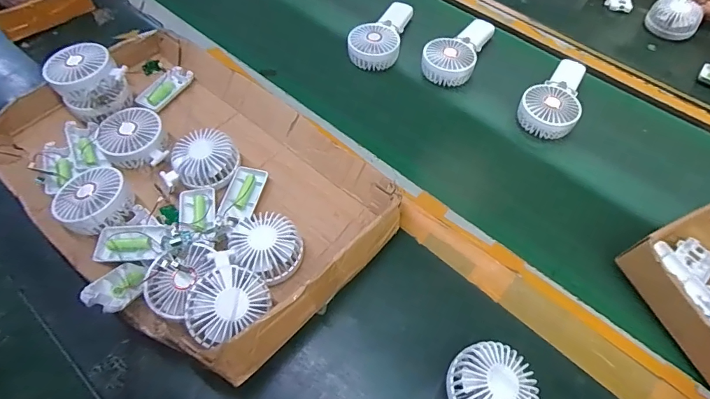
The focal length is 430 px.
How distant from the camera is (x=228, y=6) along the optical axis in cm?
79.2

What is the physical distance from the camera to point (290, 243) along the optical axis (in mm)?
524

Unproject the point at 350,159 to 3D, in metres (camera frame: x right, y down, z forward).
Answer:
(-0.005, -0.055, 0.588)

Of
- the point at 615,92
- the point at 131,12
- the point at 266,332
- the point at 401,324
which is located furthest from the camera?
the point at 131,12

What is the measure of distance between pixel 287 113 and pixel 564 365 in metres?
0.483

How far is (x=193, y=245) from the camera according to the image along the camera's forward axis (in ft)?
1.665

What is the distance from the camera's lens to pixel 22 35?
747 millimetres

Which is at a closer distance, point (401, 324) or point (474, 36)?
point (401, 324)

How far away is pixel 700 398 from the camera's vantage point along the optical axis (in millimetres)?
453

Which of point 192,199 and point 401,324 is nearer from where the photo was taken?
point 401,324

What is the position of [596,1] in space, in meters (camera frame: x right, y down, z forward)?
(0.498, -0.409, 0.865)

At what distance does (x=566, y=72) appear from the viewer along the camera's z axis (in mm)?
715

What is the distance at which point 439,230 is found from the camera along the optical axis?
568 mm

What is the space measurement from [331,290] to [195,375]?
0.168 meters

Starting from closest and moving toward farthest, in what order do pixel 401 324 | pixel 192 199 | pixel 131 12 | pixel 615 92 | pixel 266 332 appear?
1. pixel 266 332
2. pixel 401 324
3. pixel 192 199
4. pixel 615 92
5. pixel 131 12

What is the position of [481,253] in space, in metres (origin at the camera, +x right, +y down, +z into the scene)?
(0.163, 0.069, 0.552)

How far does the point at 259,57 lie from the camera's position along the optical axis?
2.492 feet

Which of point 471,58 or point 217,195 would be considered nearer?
point 217,195

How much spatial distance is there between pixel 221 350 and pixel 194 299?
63 mm

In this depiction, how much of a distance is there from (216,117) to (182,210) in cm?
18.0

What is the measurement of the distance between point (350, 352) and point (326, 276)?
9.9cm

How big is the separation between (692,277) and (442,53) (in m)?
0.469

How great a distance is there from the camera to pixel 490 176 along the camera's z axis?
671 millimetres
